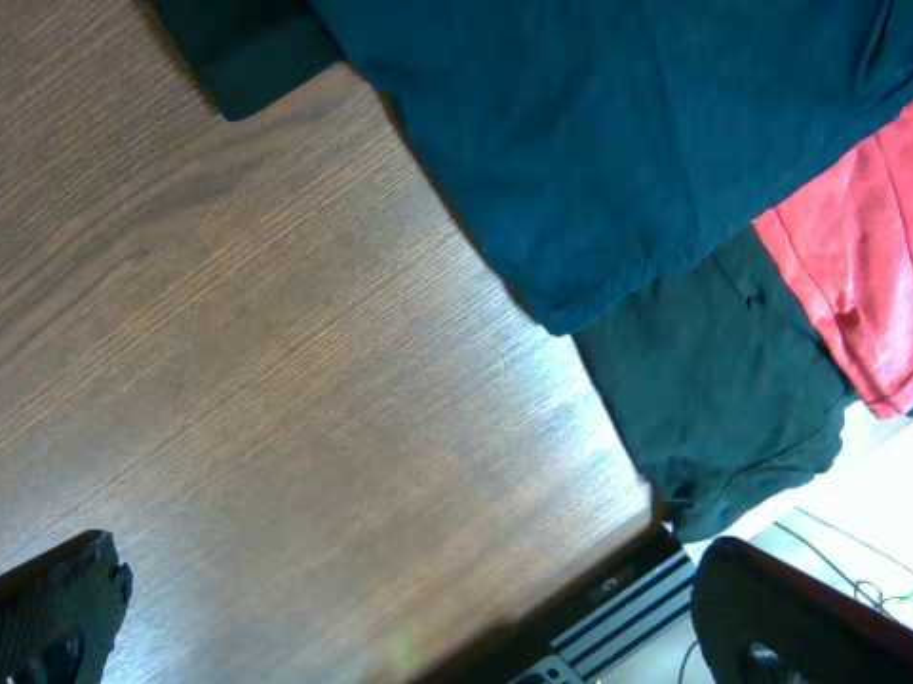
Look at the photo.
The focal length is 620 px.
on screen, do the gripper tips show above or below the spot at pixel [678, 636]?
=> above
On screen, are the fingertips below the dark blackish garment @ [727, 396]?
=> yes
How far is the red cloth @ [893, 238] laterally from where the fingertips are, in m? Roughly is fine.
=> 0.25 right
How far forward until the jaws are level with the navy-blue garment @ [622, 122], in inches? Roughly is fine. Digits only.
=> 8
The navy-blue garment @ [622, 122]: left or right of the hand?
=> right
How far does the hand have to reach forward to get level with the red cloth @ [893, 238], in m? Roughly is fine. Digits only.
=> 0.24
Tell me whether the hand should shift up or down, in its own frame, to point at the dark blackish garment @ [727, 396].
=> down
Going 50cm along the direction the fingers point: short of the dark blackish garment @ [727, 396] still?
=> no
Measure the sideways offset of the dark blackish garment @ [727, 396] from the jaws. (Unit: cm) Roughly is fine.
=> 18 right
